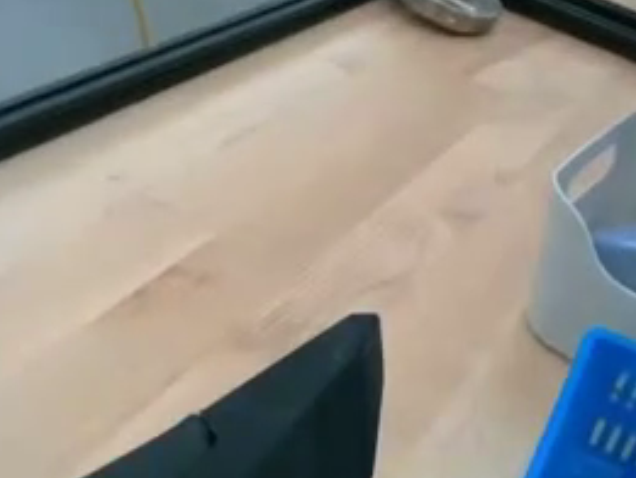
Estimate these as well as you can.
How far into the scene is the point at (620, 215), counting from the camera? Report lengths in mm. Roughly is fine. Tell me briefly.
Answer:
Its depth is about 406 mm.
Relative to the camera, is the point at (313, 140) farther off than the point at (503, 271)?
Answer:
yes
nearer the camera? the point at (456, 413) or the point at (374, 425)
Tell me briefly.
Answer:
The point at (374, 425), by the look of it.
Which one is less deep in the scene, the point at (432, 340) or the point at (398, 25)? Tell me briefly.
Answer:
The point at (432, 340), I think.
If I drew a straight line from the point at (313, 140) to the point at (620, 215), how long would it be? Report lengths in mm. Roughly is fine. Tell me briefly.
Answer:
I get 187 mm.
